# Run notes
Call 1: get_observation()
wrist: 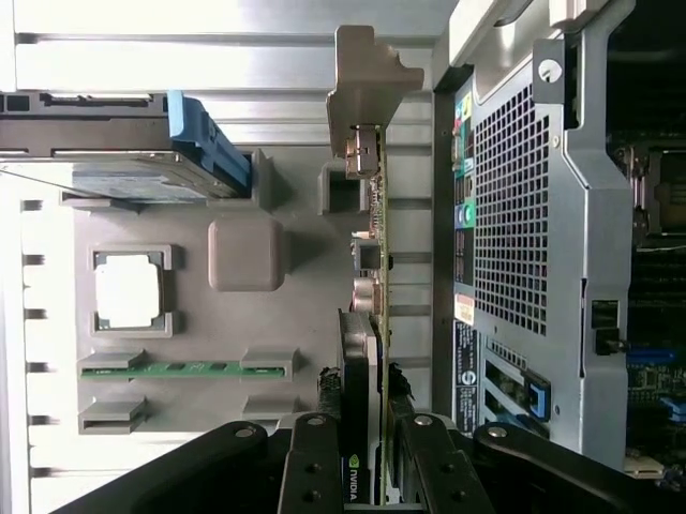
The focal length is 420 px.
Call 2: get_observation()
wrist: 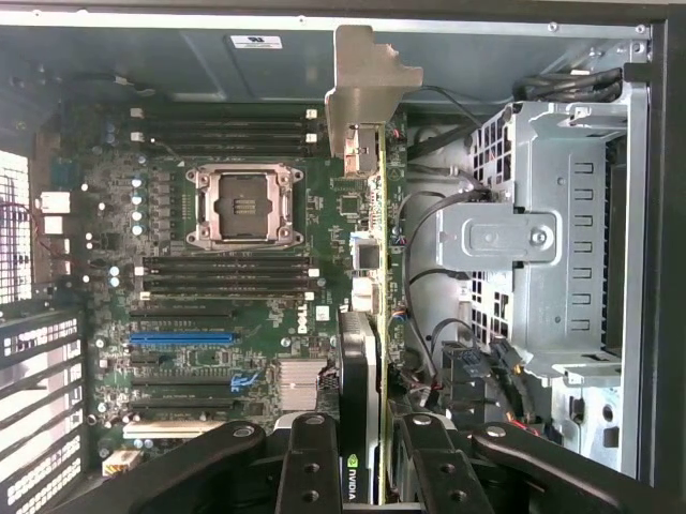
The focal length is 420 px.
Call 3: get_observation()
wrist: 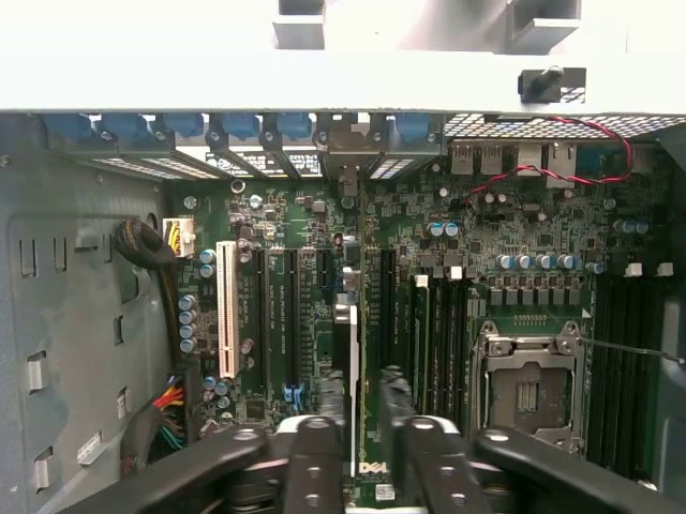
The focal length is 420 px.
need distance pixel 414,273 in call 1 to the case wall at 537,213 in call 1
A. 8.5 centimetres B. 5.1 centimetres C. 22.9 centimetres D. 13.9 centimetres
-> D
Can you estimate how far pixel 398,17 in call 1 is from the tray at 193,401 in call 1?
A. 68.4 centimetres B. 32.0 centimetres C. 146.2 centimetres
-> B
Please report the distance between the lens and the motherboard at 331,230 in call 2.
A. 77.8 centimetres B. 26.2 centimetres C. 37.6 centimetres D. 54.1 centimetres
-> C
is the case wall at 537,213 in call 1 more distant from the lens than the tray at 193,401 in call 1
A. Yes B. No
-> B
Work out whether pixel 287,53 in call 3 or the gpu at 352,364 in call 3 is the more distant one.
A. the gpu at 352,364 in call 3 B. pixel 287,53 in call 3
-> A
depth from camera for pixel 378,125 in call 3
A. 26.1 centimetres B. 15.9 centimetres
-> B
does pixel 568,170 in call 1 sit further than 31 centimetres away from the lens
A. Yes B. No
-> B
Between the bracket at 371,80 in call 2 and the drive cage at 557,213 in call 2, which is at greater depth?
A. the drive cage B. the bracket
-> A
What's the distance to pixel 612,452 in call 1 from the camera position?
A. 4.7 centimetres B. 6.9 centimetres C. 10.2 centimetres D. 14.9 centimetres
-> D
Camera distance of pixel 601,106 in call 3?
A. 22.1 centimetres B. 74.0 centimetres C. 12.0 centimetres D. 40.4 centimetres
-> C
